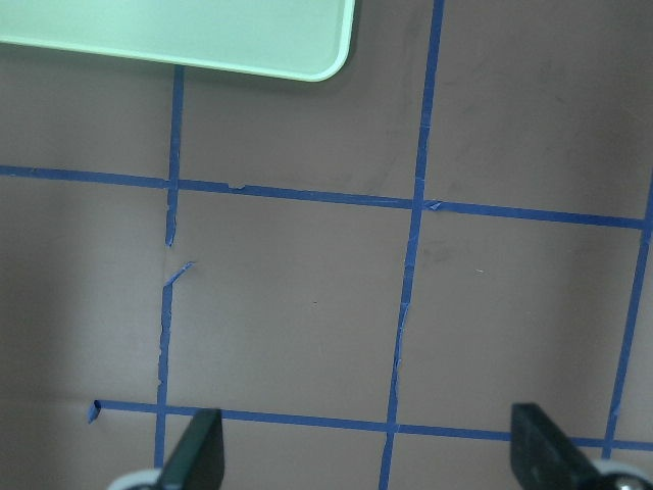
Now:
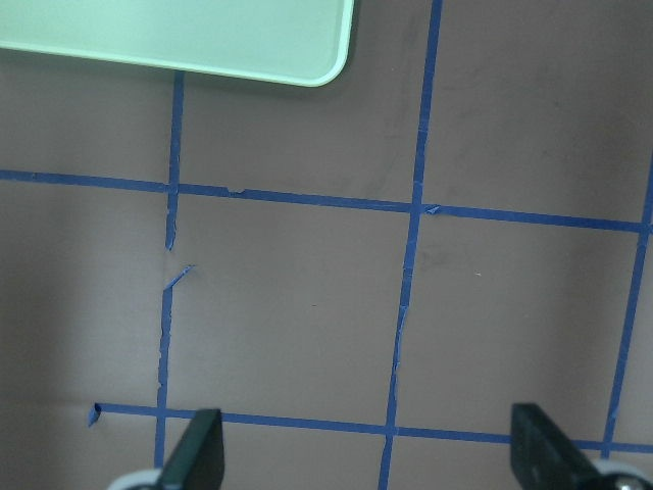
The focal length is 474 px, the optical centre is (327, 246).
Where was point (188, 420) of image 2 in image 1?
[188, 418]
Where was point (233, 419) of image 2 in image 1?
[232, 416]
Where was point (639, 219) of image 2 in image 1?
[642, 216]
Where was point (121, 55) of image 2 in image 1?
[121, 50]
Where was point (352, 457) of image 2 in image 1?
[353, 455]
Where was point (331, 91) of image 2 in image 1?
[332, 86]
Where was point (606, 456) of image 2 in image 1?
[607, 455]
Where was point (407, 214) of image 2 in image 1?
[409, 211]
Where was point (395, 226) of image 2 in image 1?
[396, 222]
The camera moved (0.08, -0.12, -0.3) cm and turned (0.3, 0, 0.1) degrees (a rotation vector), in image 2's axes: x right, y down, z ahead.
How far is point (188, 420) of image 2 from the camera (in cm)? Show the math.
Same point in image 1: (188, 418)
Lens distortion: small
With the camera's turn undone = (188, 418) rotated by (-0.3, 0, -0.1) degrees = (188, 421)
Parallax in y = 421 - 420 = 1 px, too small to triangulate
Depth by eye ≈ 50.1 cm
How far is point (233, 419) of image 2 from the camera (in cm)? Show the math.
Same point in image 1: (232, 416)
Lens distortion: small
With the camera's turn undone = (232, 416) rotated by (-0.3, 0, -0.1) degrees = (232, 419)
Parallax in x = 232 - 233 = -1 px, too small to triangulate
Depth by eye ≈ 50.2 cm
